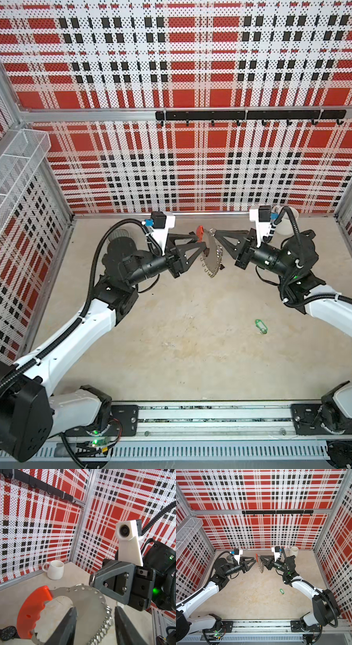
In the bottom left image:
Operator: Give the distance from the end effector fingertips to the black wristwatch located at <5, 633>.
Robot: Around 16.4 in to the black wristwatch located at <5, 633>.
